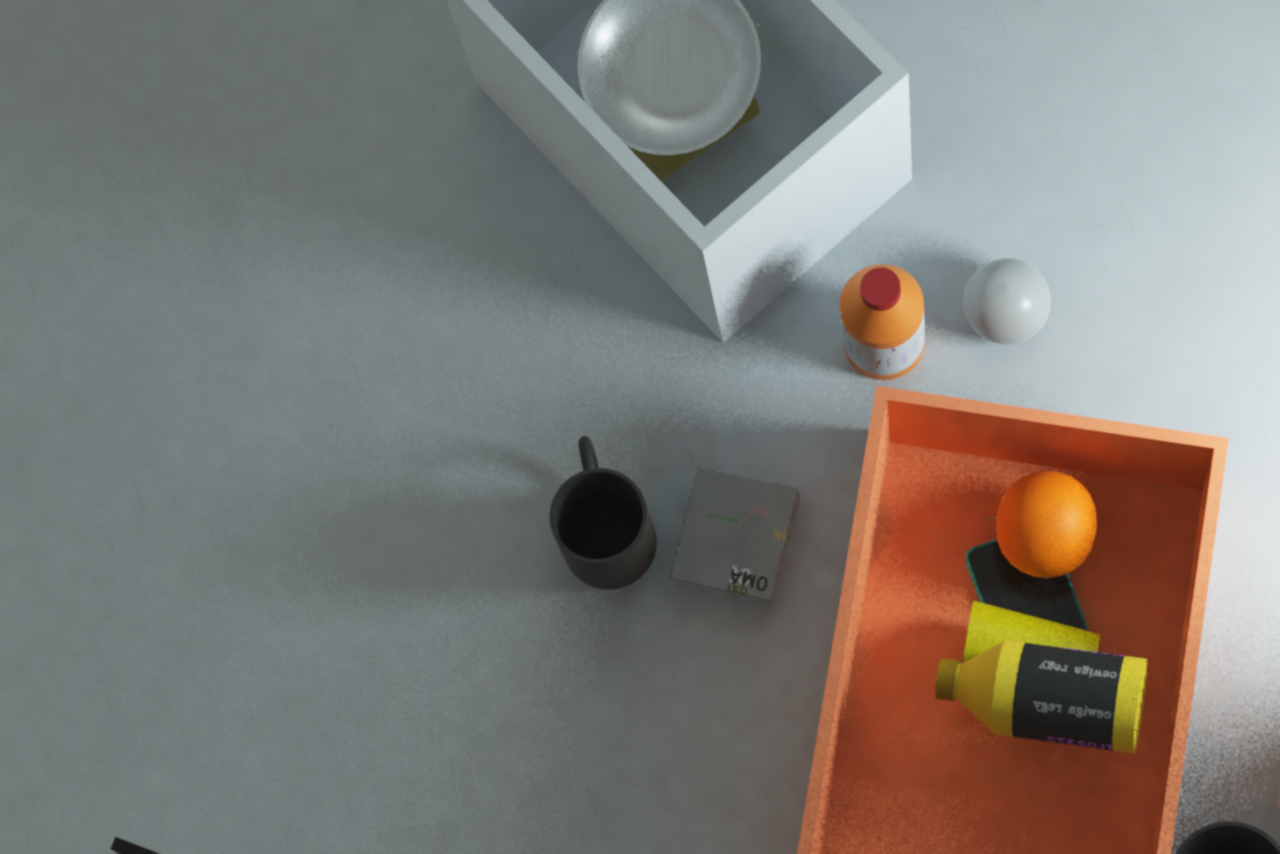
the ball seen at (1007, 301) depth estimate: 2.53m.
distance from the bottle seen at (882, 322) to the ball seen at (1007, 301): 0.11m.
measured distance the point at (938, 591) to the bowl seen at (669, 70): 0.45m.
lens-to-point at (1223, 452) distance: 2.43m.
